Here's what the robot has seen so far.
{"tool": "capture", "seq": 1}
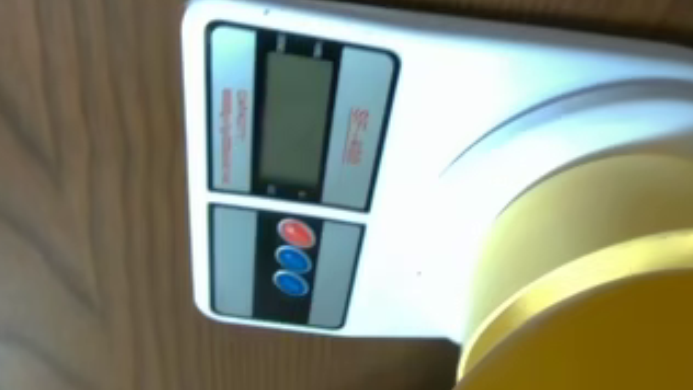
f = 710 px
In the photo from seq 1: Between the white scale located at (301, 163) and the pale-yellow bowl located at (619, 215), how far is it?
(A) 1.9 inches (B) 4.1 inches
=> B
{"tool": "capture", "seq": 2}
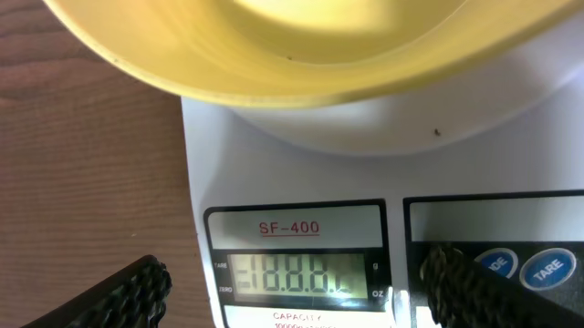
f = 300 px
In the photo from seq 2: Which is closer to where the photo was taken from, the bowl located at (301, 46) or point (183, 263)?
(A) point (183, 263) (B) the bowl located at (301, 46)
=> B
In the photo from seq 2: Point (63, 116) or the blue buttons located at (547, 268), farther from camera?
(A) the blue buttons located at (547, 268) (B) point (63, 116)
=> B
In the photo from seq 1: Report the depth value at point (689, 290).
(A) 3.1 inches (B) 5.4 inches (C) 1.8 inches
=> A
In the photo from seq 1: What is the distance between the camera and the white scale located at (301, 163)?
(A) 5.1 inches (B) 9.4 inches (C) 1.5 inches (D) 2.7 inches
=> B
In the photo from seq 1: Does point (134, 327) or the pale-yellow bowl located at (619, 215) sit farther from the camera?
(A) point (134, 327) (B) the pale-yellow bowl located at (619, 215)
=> A
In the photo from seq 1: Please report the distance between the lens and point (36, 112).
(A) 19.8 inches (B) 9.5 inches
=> B
